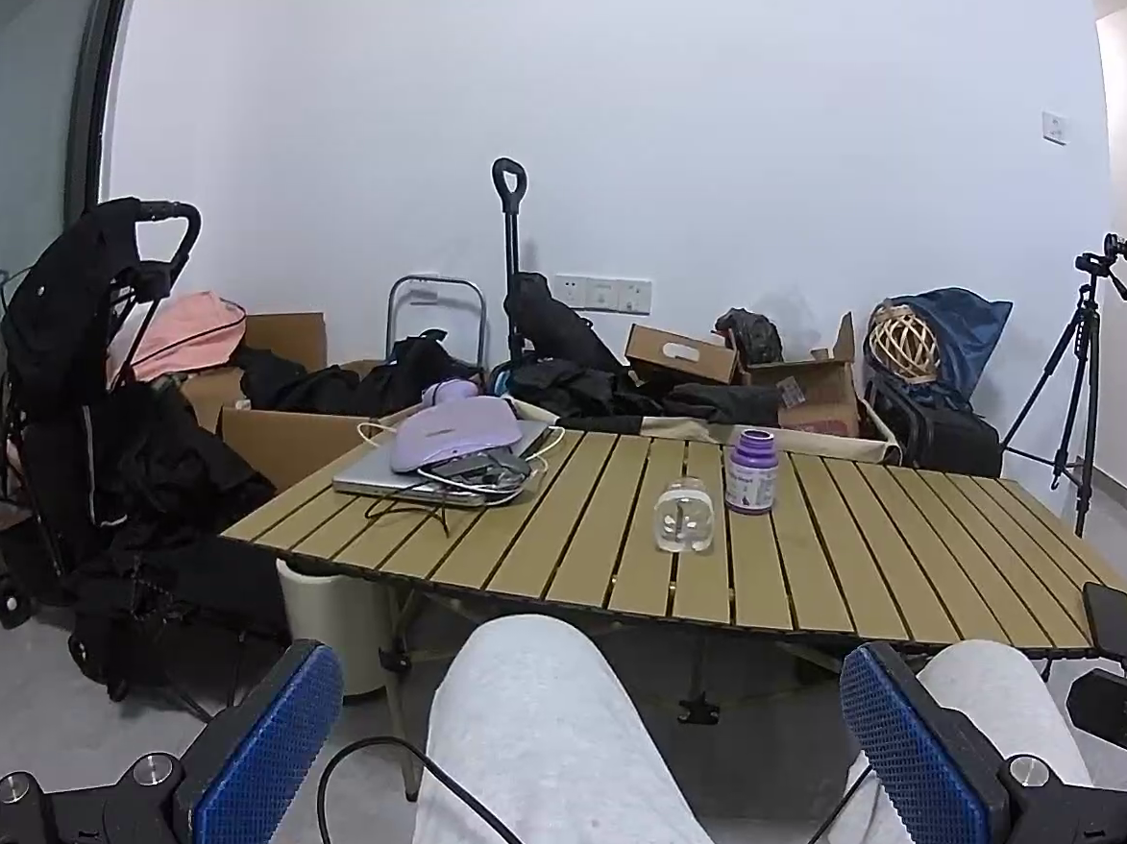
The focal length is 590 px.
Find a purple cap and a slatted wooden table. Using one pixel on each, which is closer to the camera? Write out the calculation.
Purple cap: pixel (750, 472), depth ≈ 72.7 cm
Slatted wooden table: pixel (883, 554), depth ≈ 63.9 cm
Comparison: 63.9 < 72.7
Answer: slatted wooden table
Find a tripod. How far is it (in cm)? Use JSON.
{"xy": [1075, 391], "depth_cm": 118.9}
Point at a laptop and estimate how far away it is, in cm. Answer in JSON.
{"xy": [375, 470], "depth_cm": 78.3}
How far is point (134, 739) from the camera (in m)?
0.871
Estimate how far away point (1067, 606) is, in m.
0.505
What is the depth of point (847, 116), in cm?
125.9
